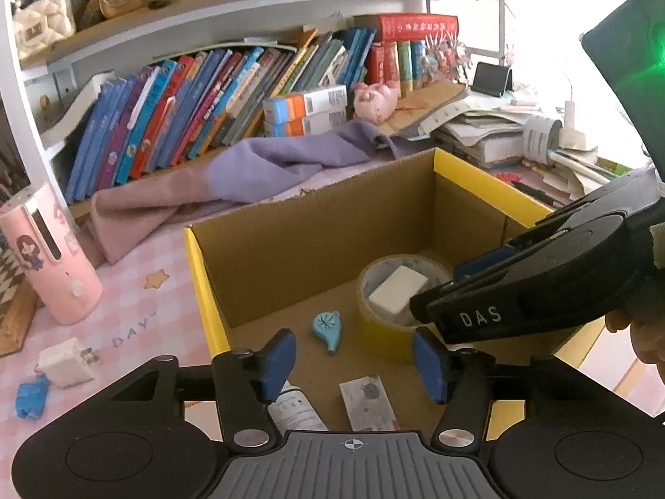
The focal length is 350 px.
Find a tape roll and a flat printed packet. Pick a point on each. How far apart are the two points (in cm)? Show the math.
Tape roll: pixel (387, 331), depth ≈ 25.9 cm
Flat printed packet: pixel (368, 401), depth ≈ 23.6 cm
Offset in the image plane ≈ 5.0 cm
Depth offset = 25.9 - 23.6 = 2.3 cm
Distance = sqrt(offset in the image plane^2 + depth offset^2) = sqrt(5.0^2 + 2.3^2) = 5.5 cm
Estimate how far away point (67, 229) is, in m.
0.308
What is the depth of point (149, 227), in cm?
45.2
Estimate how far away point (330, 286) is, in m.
0.350
